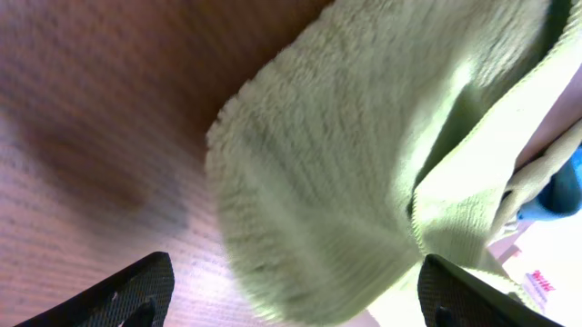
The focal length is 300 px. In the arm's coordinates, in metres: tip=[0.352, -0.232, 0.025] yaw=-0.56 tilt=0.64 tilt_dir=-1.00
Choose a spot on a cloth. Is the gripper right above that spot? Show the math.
Cloth: pixel (356, 122)
Spot straight below the gripper: (258, 223)
Error right in the picture ≈ 0.048 m
Error up in the picture ≈ 0.025 m
Picture right, in the arm's axes = (cos(yaw), sin(yaw)) = (cos(-0.56), sin(-0.56)) = (0.847, -0.531)
Picture up, in the arm's axes = (-sin(yaw), cos(yaw)) = (0.531, 0.847)
Move = error right × picture right + error up × picture up = 0.048 × (0.847, -0.531) + 0.025 × (0.531, 0.847) = (0.054, -0.004) m
New position = tip + move = (0.352, -0.232) + (0.054, -0.004) = (0.406, -0.236) m
Length of the move = √(0.054² + (-0.004)²) = 0.054 m
Lined up (within 0.02 m)? 0.054 ≥ 0.02, so no
